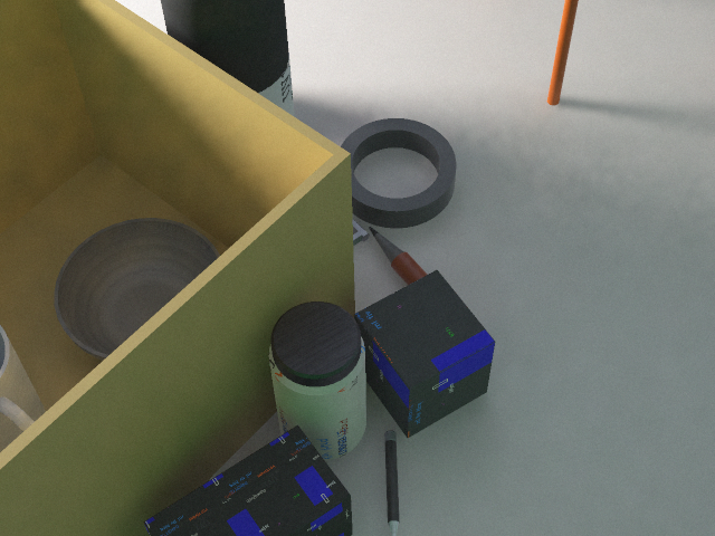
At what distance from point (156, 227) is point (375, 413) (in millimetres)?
235

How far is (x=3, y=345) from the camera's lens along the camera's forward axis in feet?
2.68

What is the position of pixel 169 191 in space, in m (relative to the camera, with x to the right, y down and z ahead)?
(-0.159, -0.065, 0.968)

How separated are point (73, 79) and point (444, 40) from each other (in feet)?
1.18

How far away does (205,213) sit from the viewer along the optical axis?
37.26 inches

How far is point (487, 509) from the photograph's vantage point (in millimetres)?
829

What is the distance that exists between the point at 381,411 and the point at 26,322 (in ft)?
0.97

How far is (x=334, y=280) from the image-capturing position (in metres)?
0.83

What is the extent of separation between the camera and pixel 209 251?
91.7 centimetres

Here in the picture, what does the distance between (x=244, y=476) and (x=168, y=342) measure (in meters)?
0.14

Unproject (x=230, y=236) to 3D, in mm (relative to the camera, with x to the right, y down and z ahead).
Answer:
(-104, -26, 941)

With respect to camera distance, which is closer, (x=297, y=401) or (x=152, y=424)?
(x=152, y=424)

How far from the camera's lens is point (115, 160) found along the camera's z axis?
1005 mm

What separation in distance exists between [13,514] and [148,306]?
0.29 meters

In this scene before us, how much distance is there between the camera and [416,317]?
32.71 inches

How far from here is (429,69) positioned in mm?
1077

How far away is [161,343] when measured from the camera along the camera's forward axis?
676mm

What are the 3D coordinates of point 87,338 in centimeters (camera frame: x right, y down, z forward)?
(-21.0, 5.5, 89.3)

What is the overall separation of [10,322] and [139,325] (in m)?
0.10
